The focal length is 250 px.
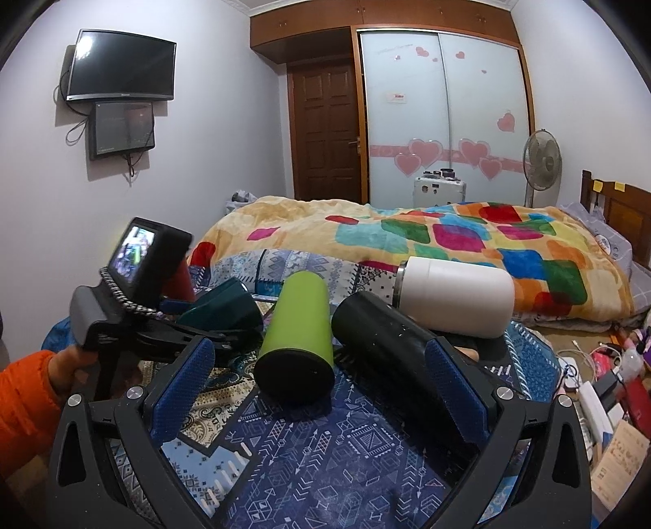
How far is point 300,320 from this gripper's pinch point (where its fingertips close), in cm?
8.9

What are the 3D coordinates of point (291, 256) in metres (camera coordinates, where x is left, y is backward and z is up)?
(0.060, -0.567, 0.031)

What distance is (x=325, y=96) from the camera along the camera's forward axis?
228.1 centimetres

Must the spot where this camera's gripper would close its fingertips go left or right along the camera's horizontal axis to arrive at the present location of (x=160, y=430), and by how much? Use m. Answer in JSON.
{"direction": "left", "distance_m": 0.053}

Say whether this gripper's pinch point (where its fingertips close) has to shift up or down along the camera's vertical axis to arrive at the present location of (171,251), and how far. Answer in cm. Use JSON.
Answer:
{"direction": "up", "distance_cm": 5.1}

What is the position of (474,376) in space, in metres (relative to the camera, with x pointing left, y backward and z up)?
(-0.057, -0.074, -0.039)

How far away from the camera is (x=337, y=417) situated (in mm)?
182

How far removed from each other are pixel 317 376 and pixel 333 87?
9.492 feet

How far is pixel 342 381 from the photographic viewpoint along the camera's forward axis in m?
0.22

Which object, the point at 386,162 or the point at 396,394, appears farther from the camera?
the point at 386,162

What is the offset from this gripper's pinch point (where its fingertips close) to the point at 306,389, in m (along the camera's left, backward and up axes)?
(0.011, -0.056, -0.059)

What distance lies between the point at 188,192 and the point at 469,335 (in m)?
1.70

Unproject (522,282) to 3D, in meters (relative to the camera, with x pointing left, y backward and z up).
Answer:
(-0.510, -0.476, -0.031)

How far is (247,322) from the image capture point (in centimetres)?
26.1

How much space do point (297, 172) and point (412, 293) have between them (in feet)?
9.15

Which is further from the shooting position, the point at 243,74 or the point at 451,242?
the point at 243,74

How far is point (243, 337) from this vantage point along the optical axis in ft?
0.86

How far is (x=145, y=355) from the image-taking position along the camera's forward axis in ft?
0.50

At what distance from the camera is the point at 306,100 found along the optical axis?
2.36 meters

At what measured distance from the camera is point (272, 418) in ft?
0.60

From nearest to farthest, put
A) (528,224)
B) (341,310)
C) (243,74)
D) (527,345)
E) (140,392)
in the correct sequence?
(140,392) → (341,310) → (527,345) → (528,224) → (243,74)

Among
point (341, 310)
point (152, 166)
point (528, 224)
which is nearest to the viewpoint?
point (341, 310)

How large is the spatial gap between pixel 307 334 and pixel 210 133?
1888 mm

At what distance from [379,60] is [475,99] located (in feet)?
2.80

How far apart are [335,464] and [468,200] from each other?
84.65 inches

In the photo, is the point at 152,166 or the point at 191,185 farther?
the point at 191,185

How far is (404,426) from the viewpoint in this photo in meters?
0.17
